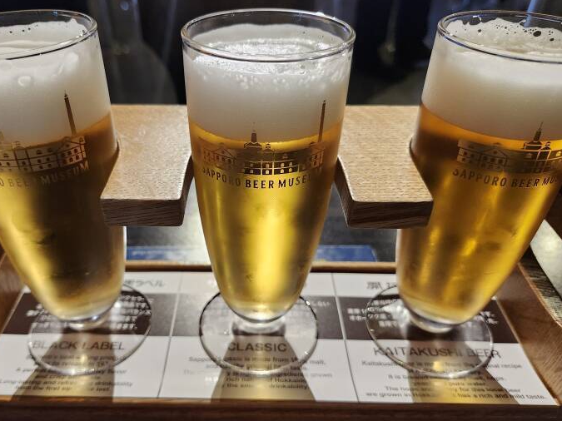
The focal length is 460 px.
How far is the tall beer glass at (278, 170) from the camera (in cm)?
16.0
